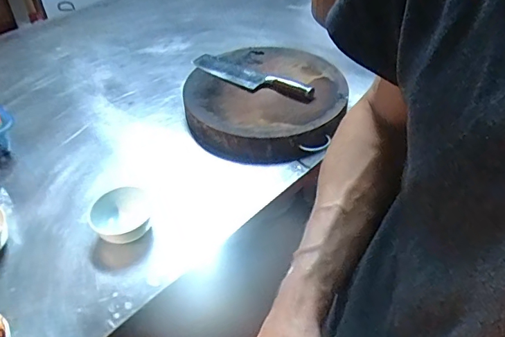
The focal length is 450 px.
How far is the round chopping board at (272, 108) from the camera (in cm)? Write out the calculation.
Edge pixels: (183, 104), (347, 104)
True size ≈ 36.3 cm
Size in pixels = 347 - 183 = 164 px
Distance = focal length * true size / size in pixels = 450 * 36.3 / 164 = 99.6 cm
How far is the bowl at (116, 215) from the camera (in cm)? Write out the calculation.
Edge pixels: (88, 215), (151, 215)
True size ≈ 10.1 cm
Size in pixels = 151 - 88 = 63 px
Distance = focal length * true size / size in pixels = 450 * 10.1 / 63 = 72.1 cm
